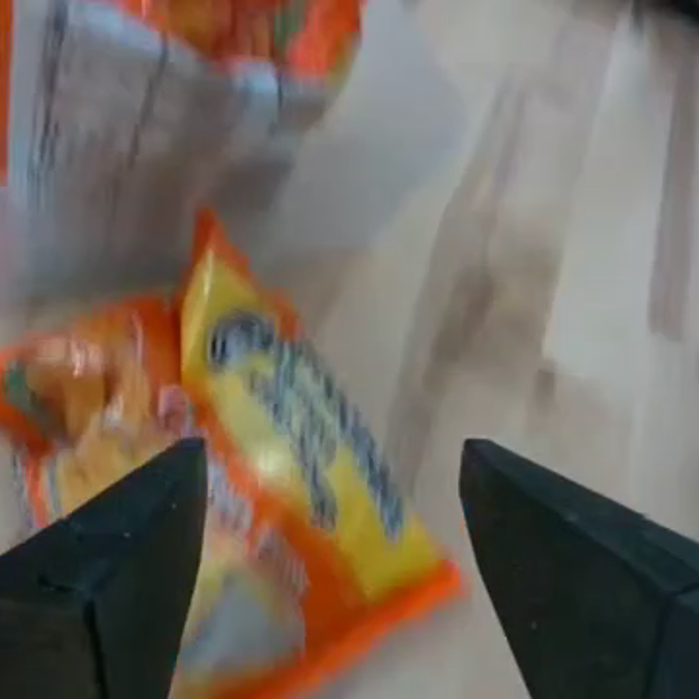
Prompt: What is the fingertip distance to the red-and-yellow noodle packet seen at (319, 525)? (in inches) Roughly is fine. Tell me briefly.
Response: approx 3 inches

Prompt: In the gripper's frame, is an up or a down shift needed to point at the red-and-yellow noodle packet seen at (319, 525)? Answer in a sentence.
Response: The gripper should go down.

